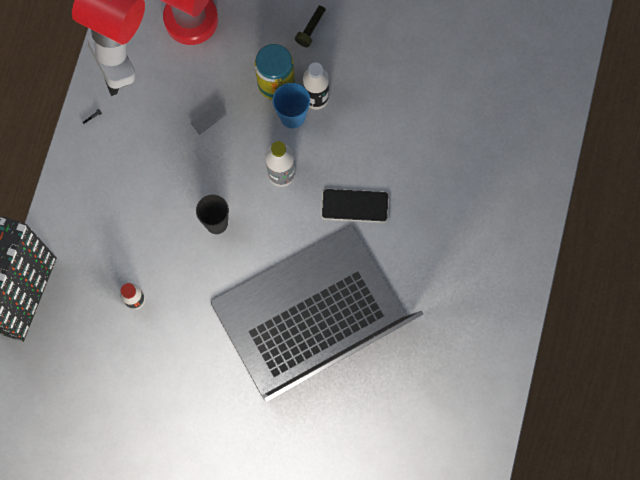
Operator: Is the phone's width bigger than 0.1 m? Reply YES or NO.
Robot: NO
Operator: Distance between the bolt @ (310, 27) and the phone @ (355, 205) please
Tell me briefly.
Robot: The distance separating the bolt @ (310, 27) and the phone @ (355, 205) is roughly 0.42 m.
